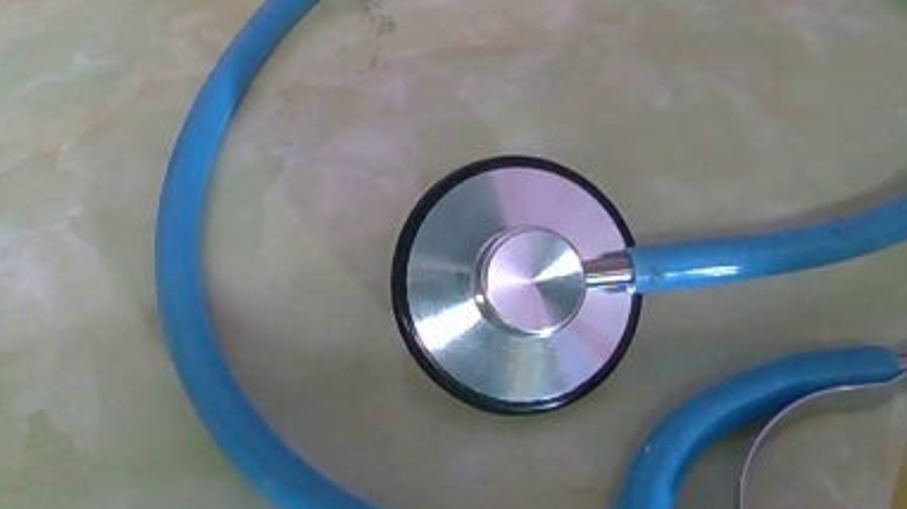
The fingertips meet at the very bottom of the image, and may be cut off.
Prompt: For this frame, decide whether the end effector is aligned with the round metal chest-piece at (x=517, y=284) to within 1.7 inches. Write 1 for yes and 0 for no.
Response: 1

Prompt: Depth estimate for the round metal chest-piece at (x=517, y=284), please.
Response: Seen from the camera, the round metal chest-piece at (x=517, y=284) lies at a depth of 6.4 inches.

